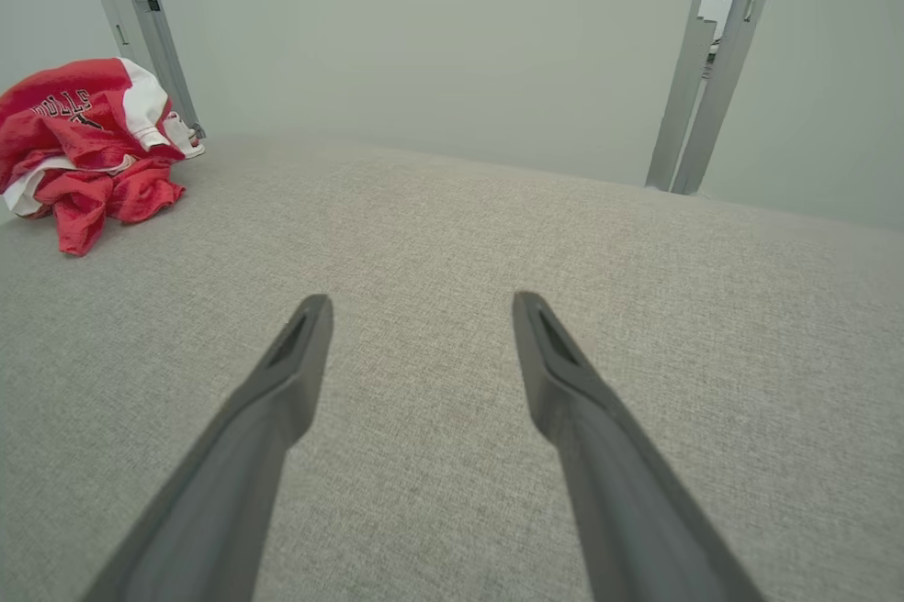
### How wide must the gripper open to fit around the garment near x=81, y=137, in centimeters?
16.6 cm

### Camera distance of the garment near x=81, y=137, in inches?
14.8 in

